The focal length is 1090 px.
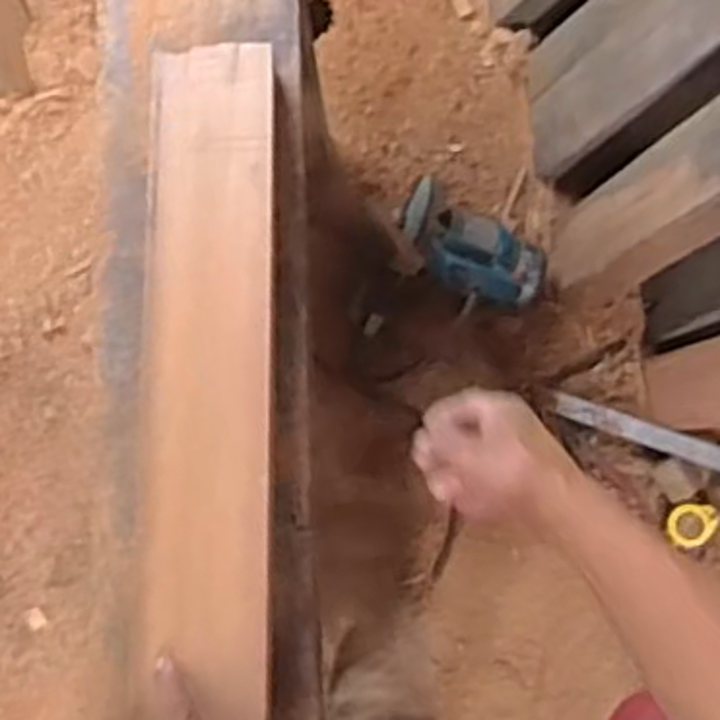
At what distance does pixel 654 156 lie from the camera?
134.3 cm

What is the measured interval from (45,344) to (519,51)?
2.660ft

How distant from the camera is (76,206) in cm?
133.5

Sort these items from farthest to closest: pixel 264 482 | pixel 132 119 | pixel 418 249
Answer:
1. pixel 418 249
2. pixel 132 119
3. pixel 264 482

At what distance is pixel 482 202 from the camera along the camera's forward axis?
156.4 centimetres

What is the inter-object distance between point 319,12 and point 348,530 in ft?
2.151

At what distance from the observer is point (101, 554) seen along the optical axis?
2.823 ft

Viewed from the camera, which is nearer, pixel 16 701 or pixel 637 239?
pixel 16 701

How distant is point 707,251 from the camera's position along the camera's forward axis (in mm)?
1372

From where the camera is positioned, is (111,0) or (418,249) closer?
(111,0)

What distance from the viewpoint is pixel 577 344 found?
1.508 m

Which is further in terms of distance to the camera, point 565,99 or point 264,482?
point 565,99

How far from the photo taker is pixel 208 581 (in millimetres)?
813

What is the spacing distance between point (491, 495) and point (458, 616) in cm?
79.4

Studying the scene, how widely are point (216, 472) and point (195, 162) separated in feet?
0.850

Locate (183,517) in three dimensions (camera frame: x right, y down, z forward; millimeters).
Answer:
(-135, 120, 830)

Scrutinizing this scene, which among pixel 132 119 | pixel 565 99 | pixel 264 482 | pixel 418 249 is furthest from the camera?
pixel 565 99

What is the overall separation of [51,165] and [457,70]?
61.1 cm

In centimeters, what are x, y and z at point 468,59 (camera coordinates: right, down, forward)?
(15.9, -44.3, 160.8)

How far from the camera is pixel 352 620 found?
1432 mm

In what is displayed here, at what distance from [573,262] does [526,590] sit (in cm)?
45.1

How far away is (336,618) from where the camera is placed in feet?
4.686

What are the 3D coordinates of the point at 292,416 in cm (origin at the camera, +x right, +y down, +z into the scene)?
(-5.6, 4.6, 88.9)
